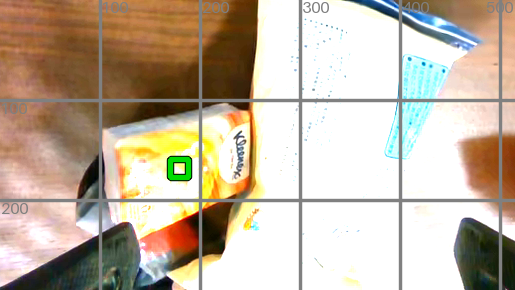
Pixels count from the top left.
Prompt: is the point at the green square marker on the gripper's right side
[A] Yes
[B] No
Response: B

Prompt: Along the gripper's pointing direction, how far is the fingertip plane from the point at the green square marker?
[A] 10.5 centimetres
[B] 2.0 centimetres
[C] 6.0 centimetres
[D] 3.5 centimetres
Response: C

